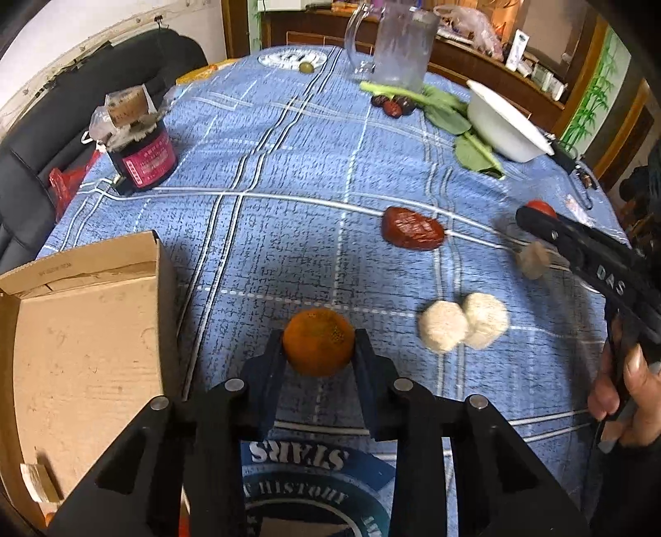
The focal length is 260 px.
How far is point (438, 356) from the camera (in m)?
0.133
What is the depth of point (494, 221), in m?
0.184
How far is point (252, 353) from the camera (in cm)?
13.0
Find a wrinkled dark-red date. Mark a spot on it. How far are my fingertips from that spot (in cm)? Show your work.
Where the fingertips would meet: at (317, 337), depth: about 13.1 cm
Wrinkled dark-red date: at (412, 228), depth: about 15.1 cm
Ahead = object depth - fingertip depth = 15.1 - 13.1 = 2.0 cm
Right of the fingertips: about 5.9 cm
Down from the fingertips: about -6.1 cm
Distance = sqrt(ahead^2 + right^2 + down^2) = sqrt(2.0^2 + 5.9^2 + (-6.1)^2) = 8.7 cm
